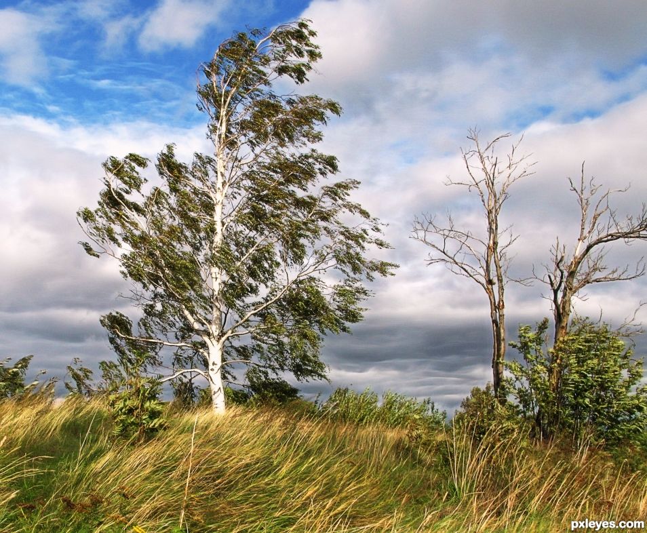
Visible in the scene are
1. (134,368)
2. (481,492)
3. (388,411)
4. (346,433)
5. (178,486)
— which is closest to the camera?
(178,486)

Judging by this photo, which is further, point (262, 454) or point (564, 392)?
point (564, 392)

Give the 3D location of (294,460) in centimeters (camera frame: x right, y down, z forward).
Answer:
(-40, 266, 789)

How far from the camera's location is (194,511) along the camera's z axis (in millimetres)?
5723

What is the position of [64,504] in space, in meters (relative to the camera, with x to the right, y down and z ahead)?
(-2.53, 2.32, 5.61)

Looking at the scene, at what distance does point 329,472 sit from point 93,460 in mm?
3063

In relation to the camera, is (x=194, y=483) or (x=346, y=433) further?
(x=346, y=433)

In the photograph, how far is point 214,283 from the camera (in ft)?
56.9

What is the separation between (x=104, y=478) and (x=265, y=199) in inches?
499

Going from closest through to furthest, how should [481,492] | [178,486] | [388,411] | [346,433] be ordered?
[178,486] < [481,492] < [346,433] < [388,411]

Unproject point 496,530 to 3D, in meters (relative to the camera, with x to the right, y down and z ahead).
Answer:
(1.99, 3.03, 6.58)

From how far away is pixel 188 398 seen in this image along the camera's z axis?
17688 millimetres

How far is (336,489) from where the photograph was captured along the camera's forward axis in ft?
24.0

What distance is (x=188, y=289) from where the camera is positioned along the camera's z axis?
55.1 feet

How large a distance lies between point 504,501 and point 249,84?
15.8 metres

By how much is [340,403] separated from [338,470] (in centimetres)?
810

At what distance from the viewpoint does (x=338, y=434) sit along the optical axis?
11398 millimetres

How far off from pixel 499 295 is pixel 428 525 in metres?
10.2

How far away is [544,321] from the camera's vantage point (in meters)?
13.6

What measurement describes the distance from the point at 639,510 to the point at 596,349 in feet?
18.2

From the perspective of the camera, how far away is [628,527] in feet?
23.6

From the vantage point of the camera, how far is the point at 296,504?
6.44 meters

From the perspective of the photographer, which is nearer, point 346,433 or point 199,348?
point 346,433
